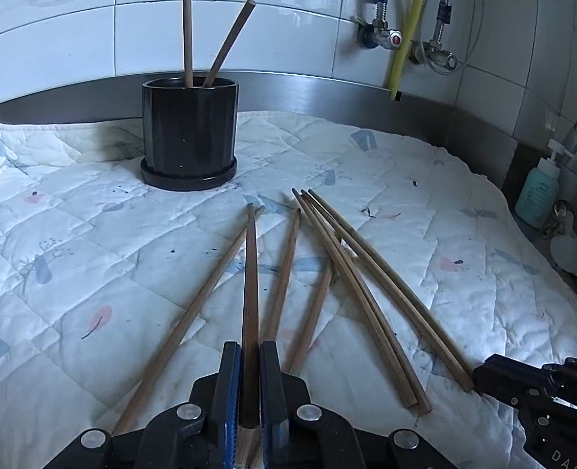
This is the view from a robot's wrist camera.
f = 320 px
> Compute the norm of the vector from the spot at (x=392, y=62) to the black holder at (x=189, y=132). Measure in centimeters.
around 41.5 centimetres
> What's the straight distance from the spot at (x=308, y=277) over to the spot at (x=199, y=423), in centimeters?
around 17.3 centimetres
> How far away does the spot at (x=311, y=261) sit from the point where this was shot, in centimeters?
around 25.0 centimetres
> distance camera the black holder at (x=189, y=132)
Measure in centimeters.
around 29.2 centimetres
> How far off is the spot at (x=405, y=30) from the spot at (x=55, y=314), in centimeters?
around 62.5 centimetres
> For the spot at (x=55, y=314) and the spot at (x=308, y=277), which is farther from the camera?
the spot at (x=308, y=277)
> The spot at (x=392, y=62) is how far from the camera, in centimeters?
around 49.5 centimetres
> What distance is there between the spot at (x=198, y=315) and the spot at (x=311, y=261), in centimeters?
around 10.2 centimetres
